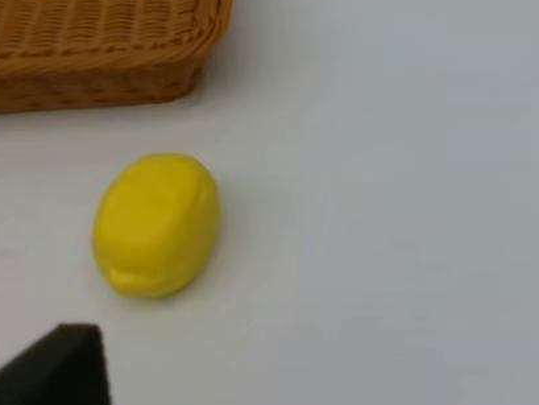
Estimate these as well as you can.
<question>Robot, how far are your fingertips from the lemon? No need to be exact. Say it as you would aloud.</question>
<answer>Twelve inches.</answer>
